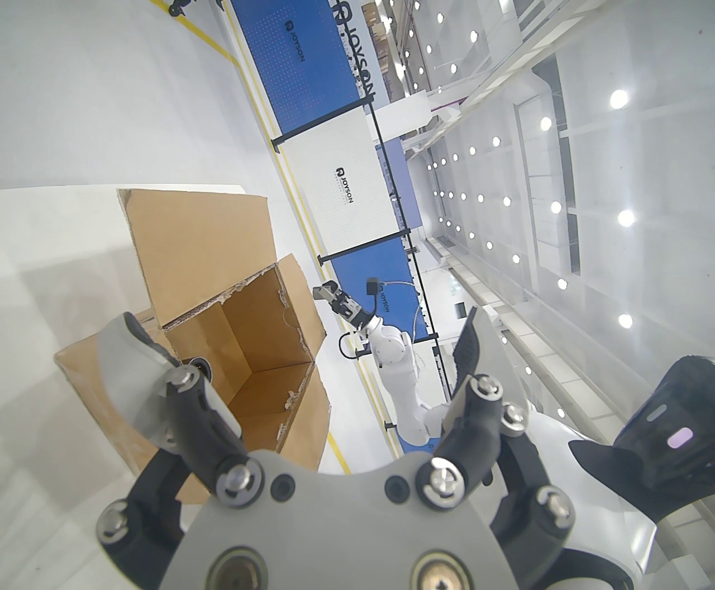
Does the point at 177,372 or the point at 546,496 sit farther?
the point at 177,372

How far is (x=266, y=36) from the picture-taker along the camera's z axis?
2.552 meters

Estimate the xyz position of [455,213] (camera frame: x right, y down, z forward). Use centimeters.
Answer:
(322.7, -244.8, 752.8)

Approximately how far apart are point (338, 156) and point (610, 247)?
463.2 centimetres

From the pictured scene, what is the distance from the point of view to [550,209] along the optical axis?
5.043 metres

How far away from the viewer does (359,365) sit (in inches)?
146.73

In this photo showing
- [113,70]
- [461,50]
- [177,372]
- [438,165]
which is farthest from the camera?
[438,165]

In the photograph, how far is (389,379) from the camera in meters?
0.730

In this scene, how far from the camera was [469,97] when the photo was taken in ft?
17.340

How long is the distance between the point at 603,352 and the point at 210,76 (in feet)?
22.479

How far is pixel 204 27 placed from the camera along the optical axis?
6.884ft

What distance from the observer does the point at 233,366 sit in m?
0.549

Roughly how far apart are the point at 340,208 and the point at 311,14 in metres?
1.871

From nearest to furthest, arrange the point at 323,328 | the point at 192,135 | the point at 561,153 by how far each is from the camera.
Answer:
1. the point at 323,328
2. the point at 192,135
3. the point at 561,153

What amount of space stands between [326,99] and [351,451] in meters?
3.661

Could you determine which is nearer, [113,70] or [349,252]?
[113,70]

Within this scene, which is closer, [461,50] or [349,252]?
[349,252]

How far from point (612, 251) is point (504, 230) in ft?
8.600

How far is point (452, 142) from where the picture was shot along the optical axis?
7.198 m

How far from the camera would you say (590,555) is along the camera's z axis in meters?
0.307

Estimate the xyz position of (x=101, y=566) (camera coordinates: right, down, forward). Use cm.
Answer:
(-26.2, 29.1, 24.9)

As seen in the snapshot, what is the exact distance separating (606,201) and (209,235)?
5857mm

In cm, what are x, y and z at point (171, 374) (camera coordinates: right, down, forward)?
(-5.6, 2.4, 8.5)
